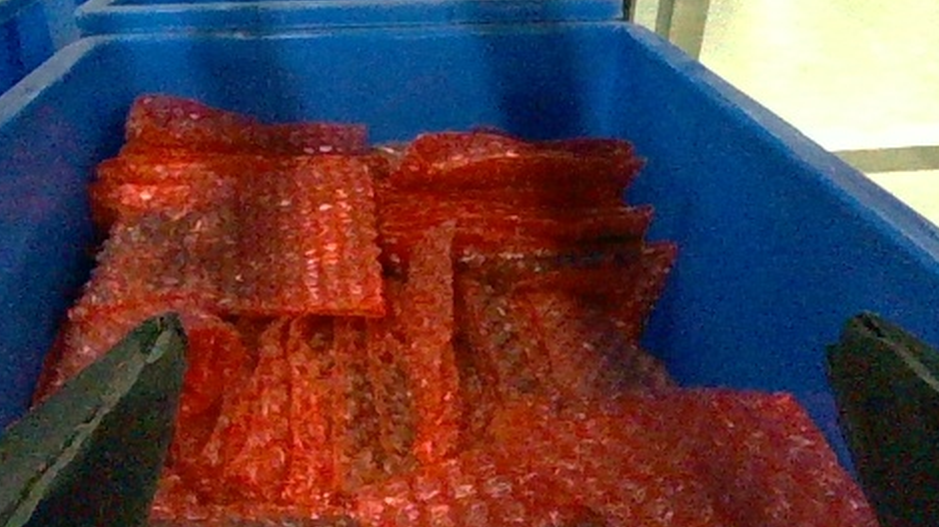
I need to move sideways to line up with the blue bin seen at (896, 240), and the move is 133 millimeters to the right.
As far as I can tell, the blue bin seen at (896, 240) is 247 millimeters from the camera.
